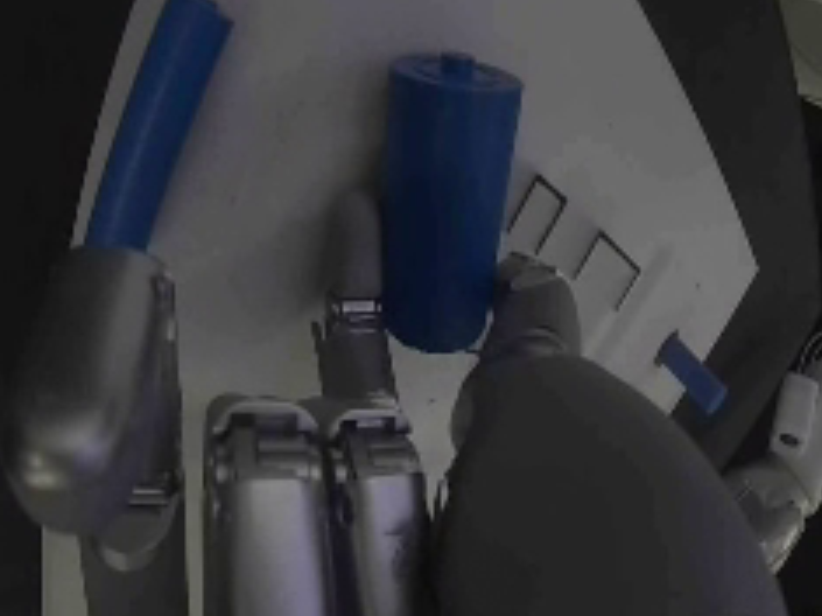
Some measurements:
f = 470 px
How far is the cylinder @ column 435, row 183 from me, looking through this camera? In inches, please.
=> 4.2 in
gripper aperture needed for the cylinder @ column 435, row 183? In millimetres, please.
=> 31 mm
